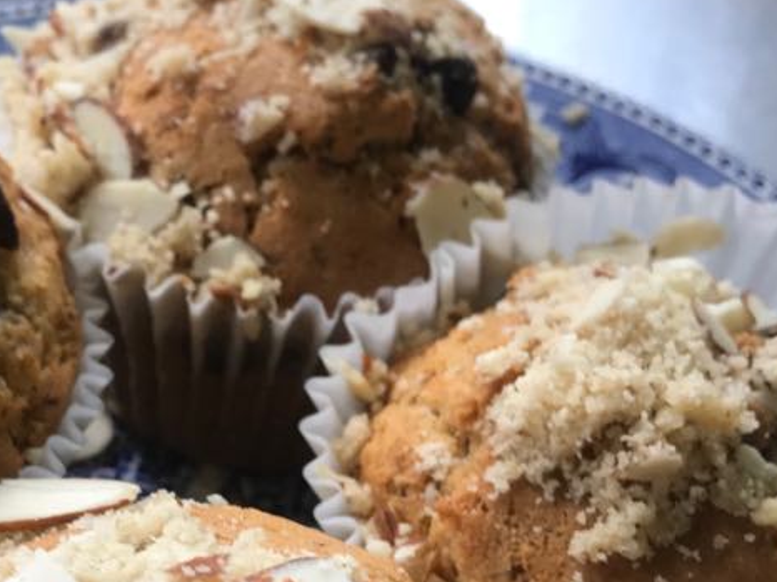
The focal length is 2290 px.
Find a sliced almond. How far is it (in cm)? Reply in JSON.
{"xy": [45, 502], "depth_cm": 25.1}
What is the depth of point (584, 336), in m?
0.261
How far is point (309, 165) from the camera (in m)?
0.285
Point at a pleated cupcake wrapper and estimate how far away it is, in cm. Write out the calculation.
Location: (209, 366)
Edge pixels: (79, 259), (299, 419)
Size in the image = √((299 - 79)² + (419 - 259)²) = 272 px
Actual size ≈ 3.5 cm
Depth = focal length × actual size / size in the image = 2290 × 3.5 / 272 = 29.5 cm
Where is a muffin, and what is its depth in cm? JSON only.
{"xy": [257, 155], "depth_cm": 28.6}
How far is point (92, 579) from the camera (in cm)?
22.8
